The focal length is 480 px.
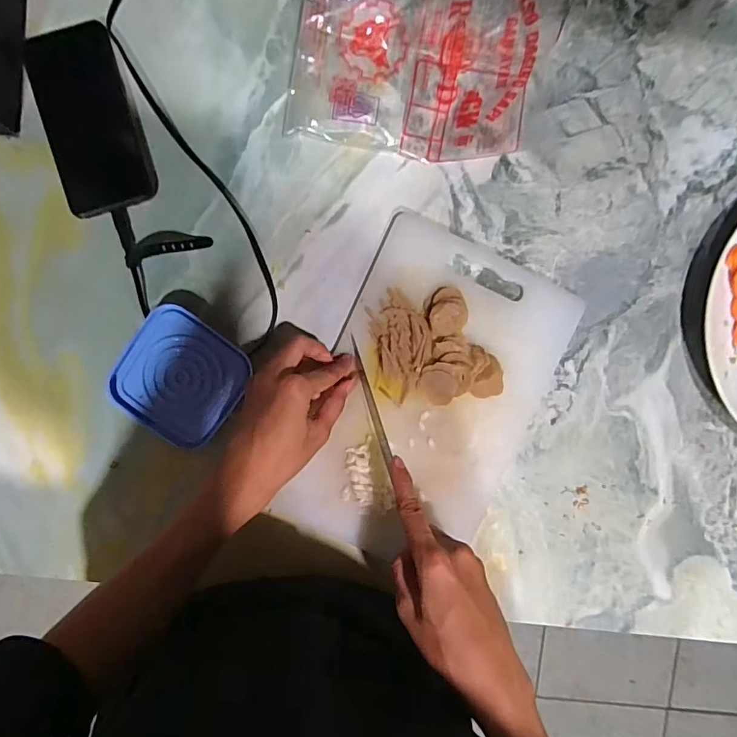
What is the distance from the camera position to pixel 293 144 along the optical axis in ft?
1.457

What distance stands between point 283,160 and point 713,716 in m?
1.800

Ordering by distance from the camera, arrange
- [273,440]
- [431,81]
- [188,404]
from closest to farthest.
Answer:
[273,440] → [188,404] → [431,81]

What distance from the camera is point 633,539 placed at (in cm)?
48.1

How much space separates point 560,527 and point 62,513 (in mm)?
470

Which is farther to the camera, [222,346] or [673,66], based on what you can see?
[673,66]

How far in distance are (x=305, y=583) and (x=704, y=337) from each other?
0.422 metres

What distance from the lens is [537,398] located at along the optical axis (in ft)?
1.535

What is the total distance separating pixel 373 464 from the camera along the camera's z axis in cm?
43.4

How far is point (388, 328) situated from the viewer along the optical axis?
44.1 cm

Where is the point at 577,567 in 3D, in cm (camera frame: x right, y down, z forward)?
(19.9, 19.5, 47.5)

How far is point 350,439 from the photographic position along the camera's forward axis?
17.26 inches

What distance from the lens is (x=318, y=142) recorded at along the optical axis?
1.461 ft

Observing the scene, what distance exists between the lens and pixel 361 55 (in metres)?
0.446

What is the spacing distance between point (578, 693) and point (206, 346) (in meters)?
1.473

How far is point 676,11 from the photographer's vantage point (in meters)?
0.486

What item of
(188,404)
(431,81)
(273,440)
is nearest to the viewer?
(273,440)

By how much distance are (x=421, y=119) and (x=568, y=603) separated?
473 mm

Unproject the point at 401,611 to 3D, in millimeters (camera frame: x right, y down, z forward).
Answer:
(23, 181, 346)

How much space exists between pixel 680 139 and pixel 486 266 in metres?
0.208

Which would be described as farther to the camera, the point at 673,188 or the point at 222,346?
the point at 673,188

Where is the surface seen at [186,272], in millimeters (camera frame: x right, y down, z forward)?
(-167, -86, 430)

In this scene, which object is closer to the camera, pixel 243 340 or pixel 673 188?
pixel 243 340
